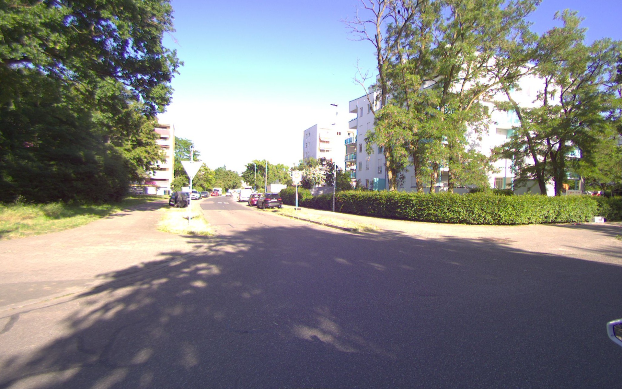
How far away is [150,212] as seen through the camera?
19.2m

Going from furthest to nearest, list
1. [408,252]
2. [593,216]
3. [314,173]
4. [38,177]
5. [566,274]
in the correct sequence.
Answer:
[314,173] > [38,177] > [593,216] > [408,252] > [566,274]

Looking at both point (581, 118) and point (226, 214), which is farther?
point (581, 118)

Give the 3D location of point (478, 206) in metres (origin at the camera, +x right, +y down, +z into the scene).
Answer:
(8.45, 0.45, 16.37)

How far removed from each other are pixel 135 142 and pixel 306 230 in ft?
120

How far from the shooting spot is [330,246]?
9.24 metres

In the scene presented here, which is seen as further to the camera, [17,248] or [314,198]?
[314,198]

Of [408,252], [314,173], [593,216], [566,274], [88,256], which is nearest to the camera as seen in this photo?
[566,274]

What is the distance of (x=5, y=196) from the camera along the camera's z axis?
1983cm

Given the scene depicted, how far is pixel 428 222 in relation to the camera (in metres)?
16.8

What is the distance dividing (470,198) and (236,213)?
14294mm

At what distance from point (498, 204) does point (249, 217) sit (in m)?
13.4

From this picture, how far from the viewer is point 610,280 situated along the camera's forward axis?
612cm

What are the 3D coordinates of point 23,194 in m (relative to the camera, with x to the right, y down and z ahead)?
(-18.75, -0.17, 20.59)

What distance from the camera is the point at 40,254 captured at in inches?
284

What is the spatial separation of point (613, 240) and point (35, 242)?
18840mm

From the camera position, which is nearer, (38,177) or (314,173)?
(38,177)

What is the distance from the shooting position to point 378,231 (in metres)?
13.7

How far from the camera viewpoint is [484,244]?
35.0ft

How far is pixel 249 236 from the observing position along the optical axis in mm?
11355

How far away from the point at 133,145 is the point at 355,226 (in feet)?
139

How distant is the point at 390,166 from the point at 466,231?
1228 centimetres

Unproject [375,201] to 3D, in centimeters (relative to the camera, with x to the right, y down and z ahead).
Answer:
(406, 30, 2094)
